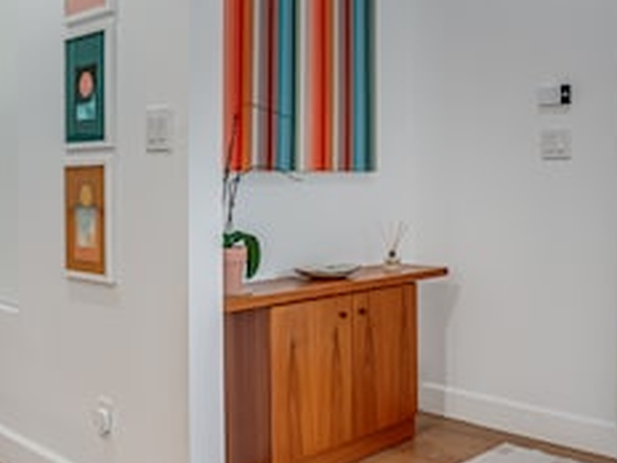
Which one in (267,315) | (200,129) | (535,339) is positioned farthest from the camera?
(535,339)

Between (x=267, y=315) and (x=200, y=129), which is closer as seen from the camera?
(x=200, y=129)

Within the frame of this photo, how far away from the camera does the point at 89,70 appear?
269cm

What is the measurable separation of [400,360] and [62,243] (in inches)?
55.6

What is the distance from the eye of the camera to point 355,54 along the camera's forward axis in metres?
3.58

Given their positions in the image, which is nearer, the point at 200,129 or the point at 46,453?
the point at 200,129

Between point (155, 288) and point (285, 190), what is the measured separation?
1073mm

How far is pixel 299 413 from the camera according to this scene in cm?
296

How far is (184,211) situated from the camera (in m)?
2.32

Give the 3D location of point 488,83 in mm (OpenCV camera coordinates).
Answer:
(817, -673, 3538)

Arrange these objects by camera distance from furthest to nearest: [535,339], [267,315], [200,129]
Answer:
[535,339]
[267,315]
[200,129]

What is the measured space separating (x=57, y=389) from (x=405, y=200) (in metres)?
1.79

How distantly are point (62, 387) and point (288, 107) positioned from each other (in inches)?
54.0

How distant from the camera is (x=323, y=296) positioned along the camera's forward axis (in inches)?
117

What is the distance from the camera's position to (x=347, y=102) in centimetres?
356

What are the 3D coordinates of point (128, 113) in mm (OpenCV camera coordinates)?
(-554, -377, 2526)

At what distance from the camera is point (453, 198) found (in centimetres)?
373

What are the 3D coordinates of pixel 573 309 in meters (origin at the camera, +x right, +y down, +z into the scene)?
(1.11, 0.32, 3.30)

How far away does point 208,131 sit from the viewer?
233 cm

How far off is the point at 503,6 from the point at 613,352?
60.9 inches

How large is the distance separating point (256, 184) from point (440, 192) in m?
0.97

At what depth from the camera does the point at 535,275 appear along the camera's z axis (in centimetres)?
343
